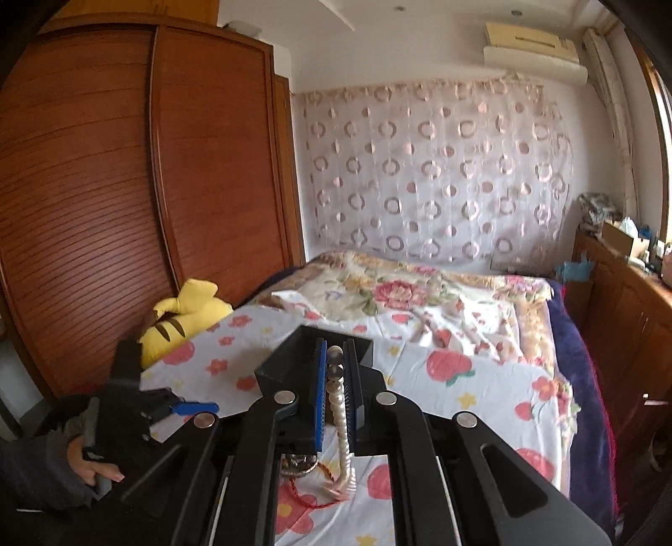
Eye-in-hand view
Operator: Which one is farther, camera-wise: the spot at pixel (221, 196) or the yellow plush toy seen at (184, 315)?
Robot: The spot at pixel (221, 196) is farther.
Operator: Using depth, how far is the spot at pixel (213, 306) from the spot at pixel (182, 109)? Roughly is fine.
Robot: My estimate is 81cm.
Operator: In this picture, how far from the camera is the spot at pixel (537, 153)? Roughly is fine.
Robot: About 130cm from the camera.
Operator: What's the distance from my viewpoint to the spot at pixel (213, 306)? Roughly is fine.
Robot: About 82cm.
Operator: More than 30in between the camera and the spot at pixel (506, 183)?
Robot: yes
